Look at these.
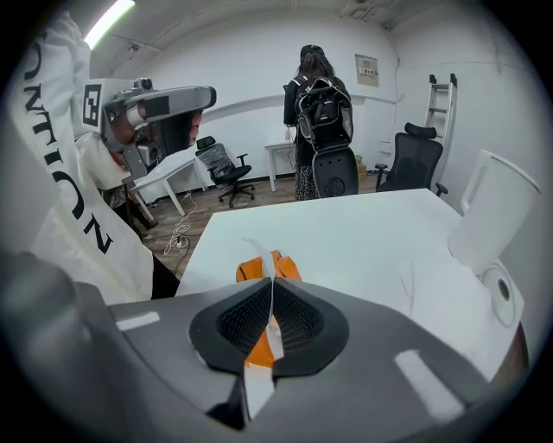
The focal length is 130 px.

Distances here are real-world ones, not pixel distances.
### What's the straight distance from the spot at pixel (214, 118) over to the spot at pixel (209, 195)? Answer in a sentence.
Between the spot at pixel (214, 118) and the spot at pixel (209, 195), the distance is 1.42 meters.

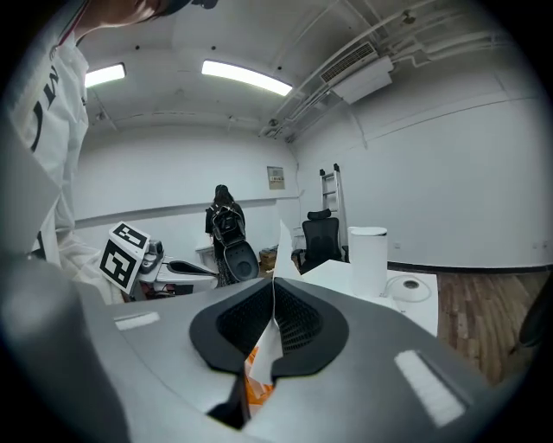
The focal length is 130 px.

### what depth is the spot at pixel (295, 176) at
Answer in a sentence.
The camera is separated from the spot at pixel (295, 176) by 3.15 meters.

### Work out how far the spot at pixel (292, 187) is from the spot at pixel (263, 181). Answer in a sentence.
The direct distance between the spot at pixel (292, 187) and the spot at pixel (263, 181) works out to 0.77 meters.

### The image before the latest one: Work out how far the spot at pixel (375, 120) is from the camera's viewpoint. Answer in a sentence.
The spot at pixel (375, 120) appears at a camera distance of 1.61 meters.

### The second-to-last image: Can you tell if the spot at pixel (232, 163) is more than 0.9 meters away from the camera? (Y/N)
Y

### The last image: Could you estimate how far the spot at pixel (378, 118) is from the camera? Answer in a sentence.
The spot at pixel (378, 118) is at a depth of 1.43 meters.

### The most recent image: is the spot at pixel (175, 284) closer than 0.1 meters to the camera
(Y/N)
N

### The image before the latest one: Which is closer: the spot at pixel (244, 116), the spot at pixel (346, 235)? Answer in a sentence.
Between the spot at pixel (244, 116) and the spot at pixel (346, 235), the one closer to the camera is the spot at pixel (346, 235).

